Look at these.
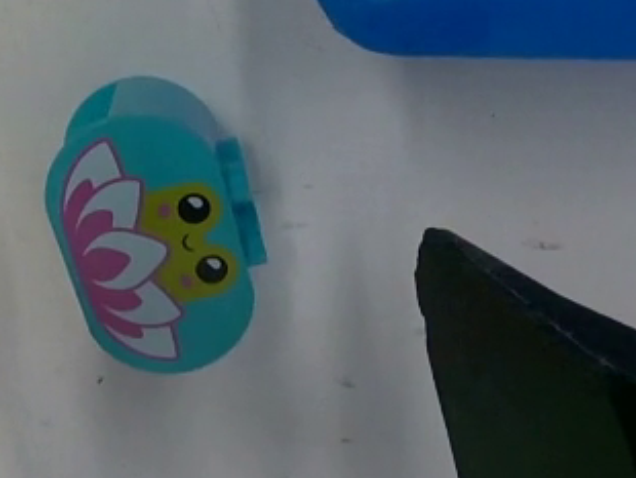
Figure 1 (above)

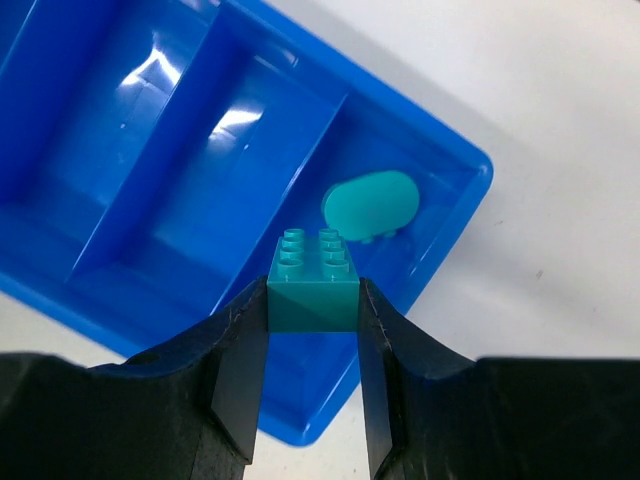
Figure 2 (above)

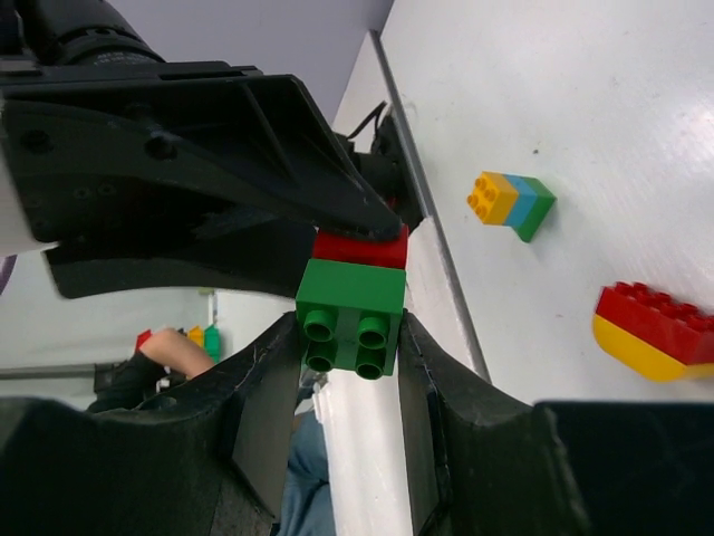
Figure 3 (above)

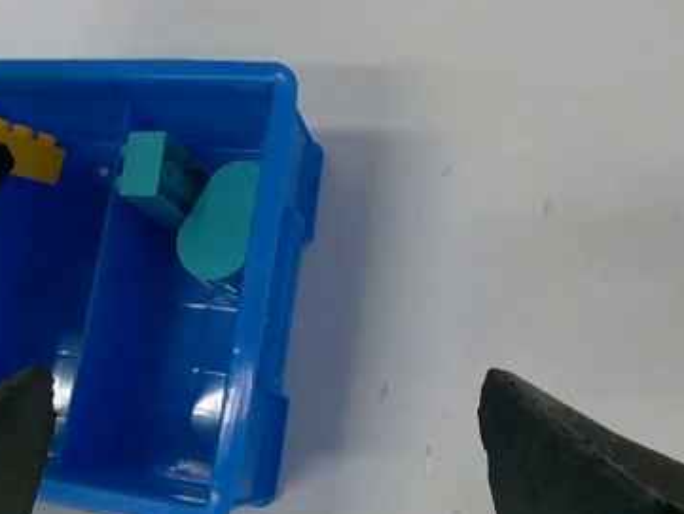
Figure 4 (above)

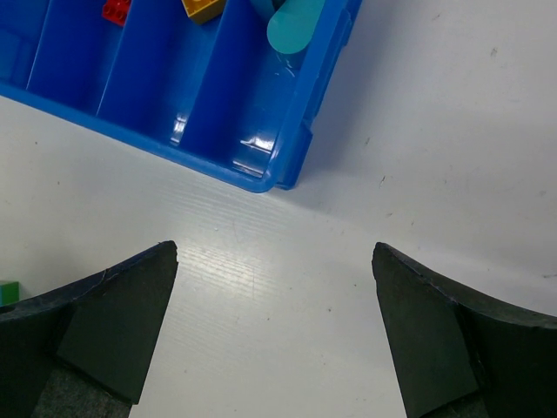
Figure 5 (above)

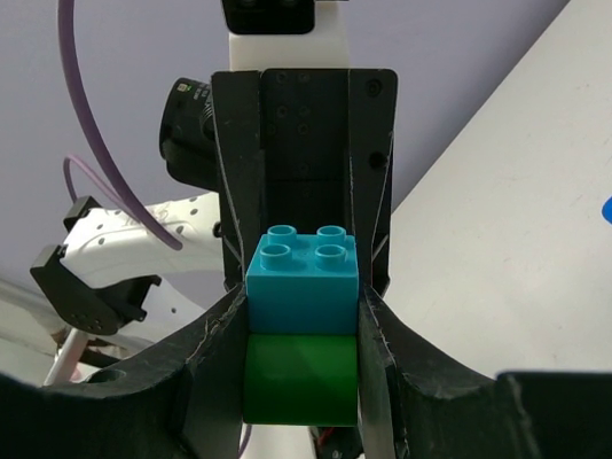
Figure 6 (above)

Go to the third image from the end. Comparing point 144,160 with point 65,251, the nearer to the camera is point 144,160.
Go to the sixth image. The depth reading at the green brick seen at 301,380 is one hundred nineteen millimetres.
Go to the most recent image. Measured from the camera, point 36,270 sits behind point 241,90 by two hundred twenty-six millimetres.
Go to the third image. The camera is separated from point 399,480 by six hundred ten millimetres.
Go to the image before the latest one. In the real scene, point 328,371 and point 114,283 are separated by two hundred sixty millimetres, point to point.
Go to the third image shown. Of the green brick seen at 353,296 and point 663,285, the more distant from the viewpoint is point 663,285.
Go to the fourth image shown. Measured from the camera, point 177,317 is three hundred ninety-one millimetres away.
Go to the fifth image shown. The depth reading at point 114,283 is ninety-eight millimetres.
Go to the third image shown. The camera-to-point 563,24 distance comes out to three hundred fifty-three millimetres.
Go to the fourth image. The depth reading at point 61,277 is four hundred nine millimetres.
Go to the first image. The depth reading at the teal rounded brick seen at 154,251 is one hundred sixty-nine millimetres.
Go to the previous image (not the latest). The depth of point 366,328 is two hundred ninety-nine millimetres.
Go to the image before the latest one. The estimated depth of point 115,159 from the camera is three hundred fifty-seven millimetres.
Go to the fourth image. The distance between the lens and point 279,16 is four hundred twenty-nine millimetres.
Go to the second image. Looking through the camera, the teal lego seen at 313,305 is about one hundred thirty-three millimetres away.
